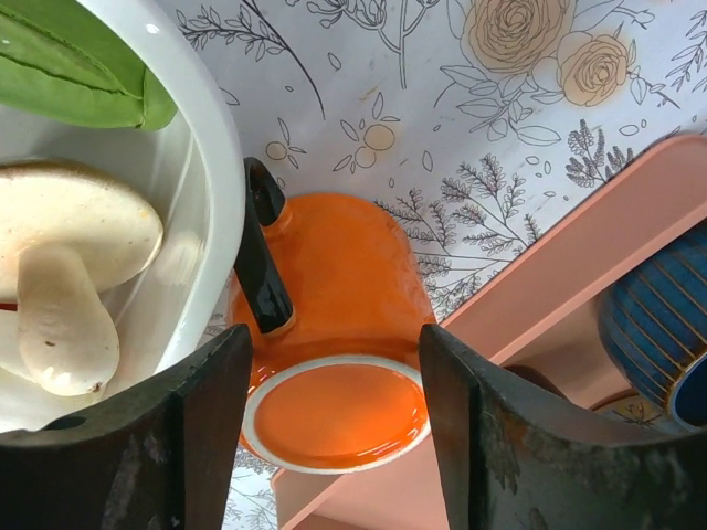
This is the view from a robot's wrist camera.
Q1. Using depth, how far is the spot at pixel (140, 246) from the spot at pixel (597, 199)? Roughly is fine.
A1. 0.20 metres

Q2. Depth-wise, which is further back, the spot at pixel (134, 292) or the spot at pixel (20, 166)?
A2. The spot at pixel (134, 292)

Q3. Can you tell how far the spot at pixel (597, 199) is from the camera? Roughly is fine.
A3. 0.22 metres

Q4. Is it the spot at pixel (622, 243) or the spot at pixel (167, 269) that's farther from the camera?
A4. The spot at pixel (622, 243)

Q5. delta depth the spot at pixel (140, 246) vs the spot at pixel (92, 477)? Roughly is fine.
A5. 0.13 metres

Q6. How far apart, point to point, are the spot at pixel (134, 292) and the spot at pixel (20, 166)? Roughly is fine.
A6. 0.07 metres

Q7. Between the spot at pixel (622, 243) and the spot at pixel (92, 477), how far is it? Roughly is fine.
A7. 0.21 metres

